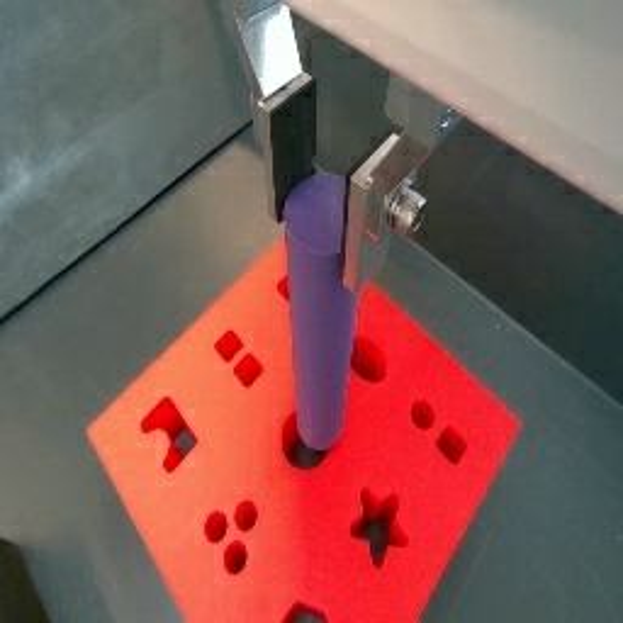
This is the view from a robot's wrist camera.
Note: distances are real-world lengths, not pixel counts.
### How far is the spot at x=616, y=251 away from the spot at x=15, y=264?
~541 mm

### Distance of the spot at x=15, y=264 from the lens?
~386 mm

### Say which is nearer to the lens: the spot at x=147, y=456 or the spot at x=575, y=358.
The spot at x=147, y=456

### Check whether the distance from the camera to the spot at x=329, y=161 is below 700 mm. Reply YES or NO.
YES

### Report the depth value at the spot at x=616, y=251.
~282 mm

